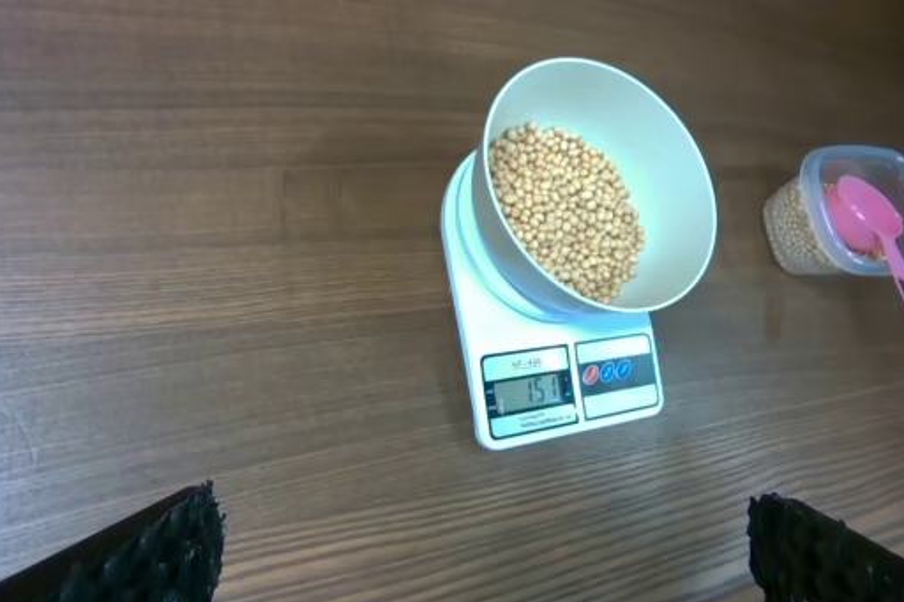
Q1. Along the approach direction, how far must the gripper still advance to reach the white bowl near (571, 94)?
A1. 33.8 centimeters more.

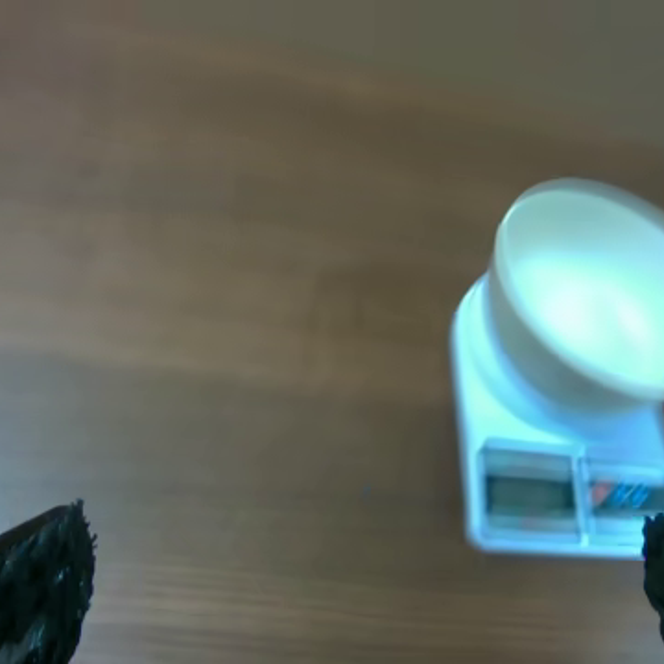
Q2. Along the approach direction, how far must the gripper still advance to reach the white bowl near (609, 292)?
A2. 35.1 centimeters more.

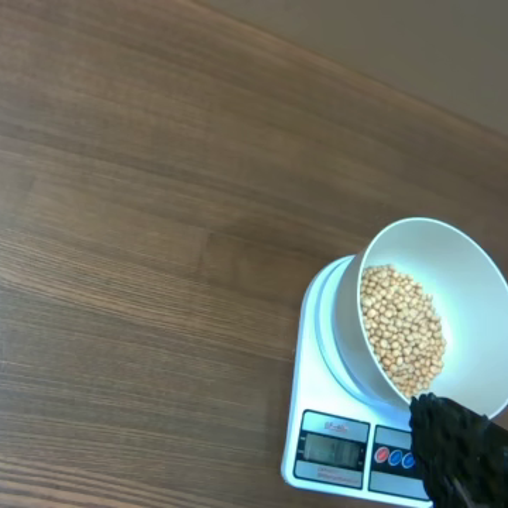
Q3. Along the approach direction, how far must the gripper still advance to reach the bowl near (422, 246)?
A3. 30.4 centimeters more.

